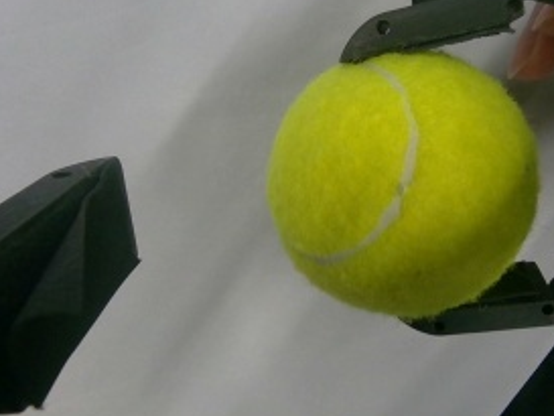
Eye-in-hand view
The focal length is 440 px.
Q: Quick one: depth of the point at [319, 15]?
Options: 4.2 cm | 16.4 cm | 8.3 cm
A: 16.4 cm
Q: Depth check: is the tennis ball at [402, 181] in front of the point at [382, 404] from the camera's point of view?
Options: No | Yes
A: Yes
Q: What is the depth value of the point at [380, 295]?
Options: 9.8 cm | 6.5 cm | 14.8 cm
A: 9.8 cm
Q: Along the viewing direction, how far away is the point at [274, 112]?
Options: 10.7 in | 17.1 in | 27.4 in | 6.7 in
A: 6.7 in
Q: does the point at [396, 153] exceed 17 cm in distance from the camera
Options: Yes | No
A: No
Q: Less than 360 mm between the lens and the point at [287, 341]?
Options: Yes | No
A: Yes
